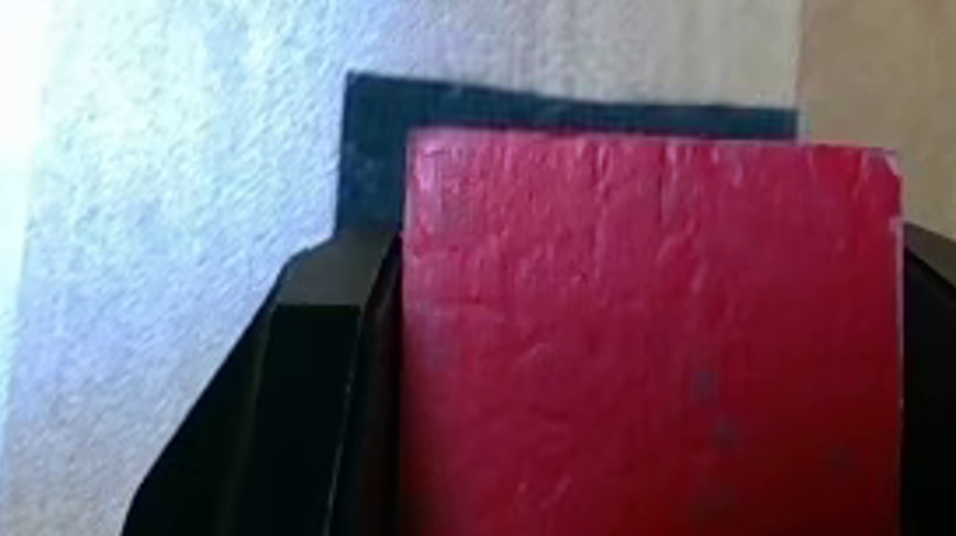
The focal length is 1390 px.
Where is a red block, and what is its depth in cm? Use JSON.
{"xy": [646, 383], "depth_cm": 10.6}
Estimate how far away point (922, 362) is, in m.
0.111
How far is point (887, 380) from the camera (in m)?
0.106
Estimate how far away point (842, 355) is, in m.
0.106
